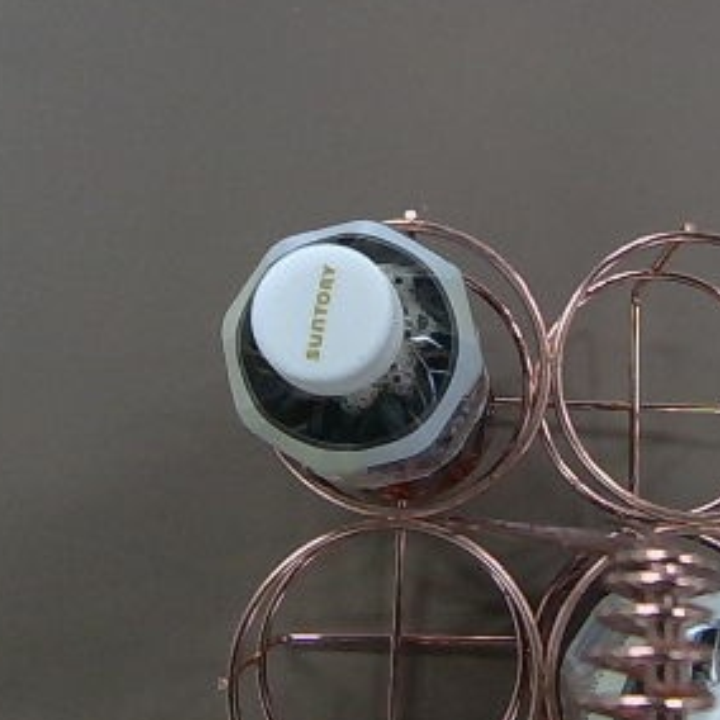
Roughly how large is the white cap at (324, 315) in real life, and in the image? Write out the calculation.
Physical size ~ 3.6 cm
Endpoints: (279, 261), (377, 378)
Size in pixels = sqrt((377 - 279)**2 + (378 - 261)**2) = 153 px
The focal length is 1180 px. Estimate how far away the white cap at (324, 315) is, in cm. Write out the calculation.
Depth = focal length * physical size / size in pixels = 1180 * 3.6 / 153 = 27.8 cm
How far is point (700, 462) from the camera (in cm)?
48.1
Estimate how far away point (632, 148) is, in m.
0.517
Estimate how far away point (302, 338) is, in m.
0.272
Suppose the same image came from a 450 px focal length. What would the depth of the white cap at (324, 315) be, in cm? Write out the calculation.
Depth = focal length * physical size / size in pixels = 450 * 3.6 / 153 = 10.6 cm
